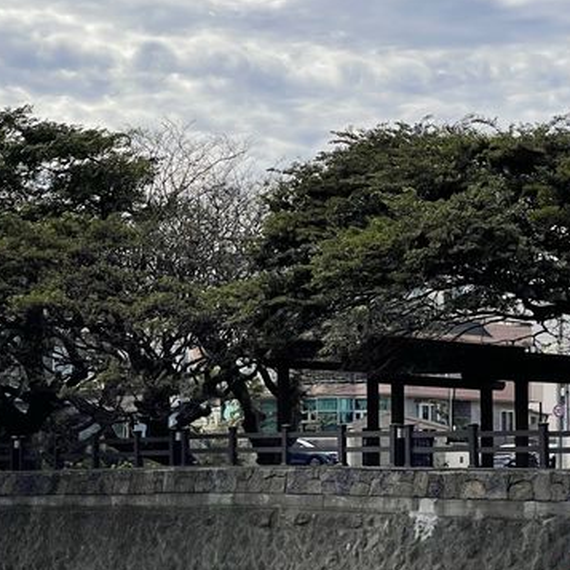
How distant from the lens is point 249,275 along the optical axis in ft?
129

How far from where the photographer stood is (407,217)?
33419 mm

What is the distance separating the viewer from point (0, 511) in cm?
4051

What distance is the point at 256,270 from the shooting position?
38904 mm

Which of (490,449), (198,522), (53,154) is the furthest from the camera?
(53,154)

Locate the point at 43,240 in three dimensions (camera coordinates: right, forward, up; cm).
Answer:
(-531, 3897, 98)

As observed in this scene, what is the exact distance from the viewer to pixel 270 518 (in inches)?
1321

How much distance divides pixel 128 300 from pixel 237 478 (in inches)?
219

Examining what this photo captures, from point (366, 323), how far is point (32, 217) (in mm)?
12171

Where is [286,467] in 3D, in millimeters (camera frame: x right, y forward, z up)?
(30, 33982, -3490)

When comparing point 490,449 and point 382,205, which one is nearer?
point 490,449

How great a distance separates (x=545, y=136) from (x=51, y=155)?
44.7ft

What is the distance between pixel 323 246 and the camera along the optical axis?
34269 millimetres

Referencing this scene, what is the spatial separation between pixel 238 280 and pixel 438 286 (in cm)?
533

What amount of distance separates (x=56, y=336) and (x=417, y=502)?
1220 centimetres

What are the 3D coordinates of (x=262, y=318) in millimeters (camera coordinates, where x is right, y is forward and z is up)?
(-449, 35587, -673)

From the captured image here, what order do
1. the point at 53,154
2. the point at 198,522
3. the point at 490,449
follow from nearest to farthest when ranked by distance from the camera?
the point at 490,449 < the point at 198,522 < the point at 53,154

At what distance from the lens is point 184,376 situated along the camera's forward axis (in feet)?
129

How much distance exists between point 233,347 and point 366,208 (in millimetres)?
4104

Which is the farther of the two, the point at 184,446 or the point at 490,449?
the point at 184,446

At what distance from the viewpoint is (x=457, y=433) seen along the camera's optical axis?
31874 mm

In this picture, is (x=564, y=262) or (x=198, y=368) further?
(x=198, y=368)

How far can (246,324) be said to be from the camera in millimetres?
35895
